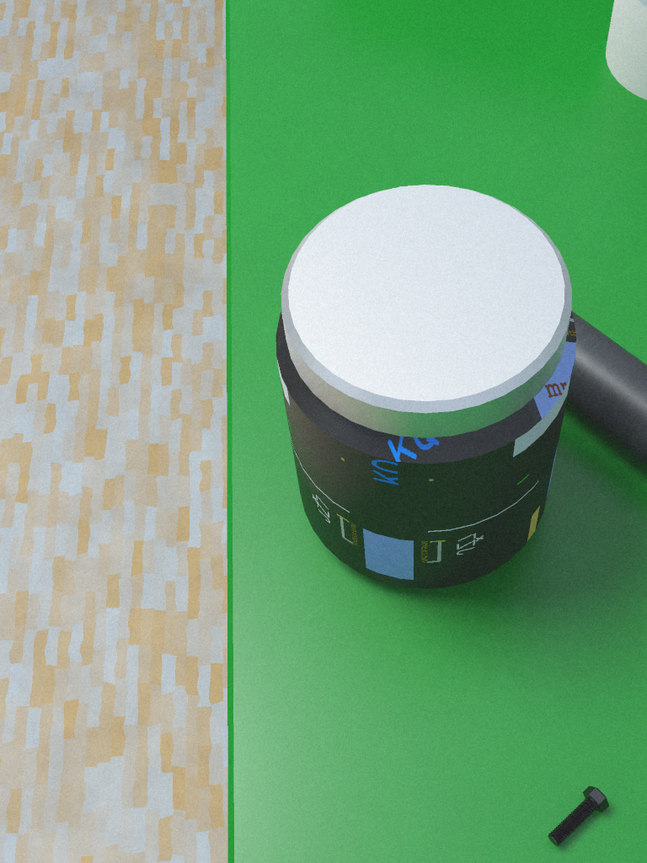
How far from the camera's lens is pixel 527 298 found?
0.283 meters

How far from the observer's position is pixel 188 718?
3.851 ft

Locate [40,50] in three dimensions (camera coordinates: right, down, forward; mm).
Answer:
(-424, -569, 1734)

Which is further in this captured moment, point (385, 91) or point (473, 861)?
point (385, 91)

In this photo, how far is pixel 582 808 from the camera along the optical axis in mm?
311

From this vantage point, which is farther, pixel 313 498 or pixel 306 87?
pixel 306 87

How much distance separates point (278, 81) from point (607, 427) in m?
0.212

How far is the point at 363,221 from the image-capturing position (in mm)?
300

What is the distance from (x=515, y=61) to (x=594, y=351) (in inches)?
6.58

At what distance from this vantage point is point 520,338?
0.910 feet

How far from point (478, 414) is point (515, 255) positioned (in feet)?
0.148

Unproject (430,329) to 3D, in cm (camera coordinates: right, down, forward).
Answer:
(2.6, -2.5, 28.1)

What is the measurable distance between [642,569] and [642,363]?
6.4 centimetres

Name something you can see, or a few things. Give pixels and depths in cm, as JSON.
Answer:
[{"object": "jar", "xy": [425, 381], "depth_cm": 27.3}]

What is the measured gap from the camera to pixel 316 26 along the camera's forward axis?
0.493 m

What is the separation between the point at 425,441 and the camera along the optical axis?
0.283 metres

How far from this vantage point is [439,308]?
284mm

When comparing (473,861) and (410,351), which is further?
(473,861)
